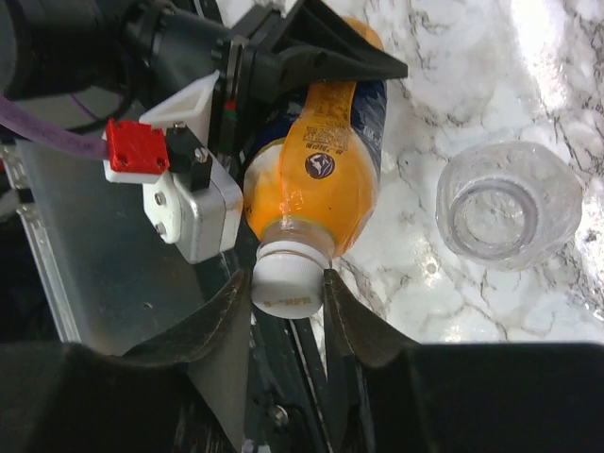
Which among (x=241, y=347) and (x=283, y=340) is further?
(x=283, y=340)

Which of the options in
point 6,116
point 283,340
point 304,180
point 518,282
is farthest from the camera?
point 283,340

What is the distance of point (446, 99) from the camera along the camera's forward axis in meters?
0.312

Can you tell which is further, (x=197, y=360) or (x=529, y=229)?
(x=529, y=229)

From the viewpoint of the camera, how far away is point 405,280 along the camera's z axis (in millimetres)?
361

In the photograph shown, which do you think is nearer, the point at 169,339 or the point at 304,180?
the point at 169,339

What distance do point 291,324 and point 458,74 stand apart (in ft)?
1.048

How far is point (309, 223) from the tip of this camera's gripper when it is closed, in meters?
0.024

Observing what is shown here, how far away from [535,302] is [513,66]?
0.627ft

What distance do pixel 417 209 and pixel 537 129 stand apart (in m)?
0.112

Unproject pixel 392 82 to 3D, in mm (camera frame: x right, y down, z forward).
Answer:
(79, -131, 332)

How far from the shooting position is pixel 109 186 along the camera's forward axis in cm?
57.8

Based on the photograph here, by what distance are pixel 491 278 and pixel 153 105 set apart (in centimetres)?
29.5

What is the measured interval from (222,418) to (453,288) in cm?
29.9

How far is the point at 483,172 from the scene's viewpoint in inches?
5.58

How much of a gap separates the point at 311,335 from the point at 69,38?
0.362 m

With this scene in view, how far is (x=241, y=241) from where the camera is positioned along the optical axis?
46.0 centimetres

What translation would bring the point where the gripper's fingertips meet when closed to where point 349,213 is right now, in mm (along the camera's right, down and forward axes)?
(26, -26, 18)

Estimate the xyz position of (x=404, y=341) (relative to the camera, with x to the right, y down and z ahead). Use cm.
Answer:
(2.1, 2.3, 7.7)

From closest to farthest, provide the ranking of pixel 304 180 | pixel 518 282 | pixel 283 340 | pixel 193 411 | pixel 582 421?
1. pixel 582 421
2. pixel 193 411
3. pixel 304 180
4. pixel 518 282
5. pixel 283 340

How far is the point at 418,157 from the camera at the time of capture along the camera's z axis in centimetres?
33.3

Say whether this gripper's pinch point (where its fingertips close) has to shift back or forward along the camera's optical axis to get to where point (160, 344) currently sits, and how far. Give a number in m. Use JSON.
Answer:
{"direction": "back", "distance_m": 0.072}

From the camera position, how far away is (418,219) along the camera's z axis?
0.343 metres

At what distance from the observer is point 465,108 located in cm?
30.6

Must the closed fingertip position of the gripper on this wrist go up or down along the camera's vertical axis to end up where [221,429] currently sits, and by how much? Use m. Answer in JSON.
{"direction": "down", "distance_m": 0.026}

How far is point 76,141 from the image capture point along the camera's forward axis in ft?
0.382

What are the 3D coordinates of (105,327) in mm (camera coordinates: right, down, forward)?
(-358, 179, 660)
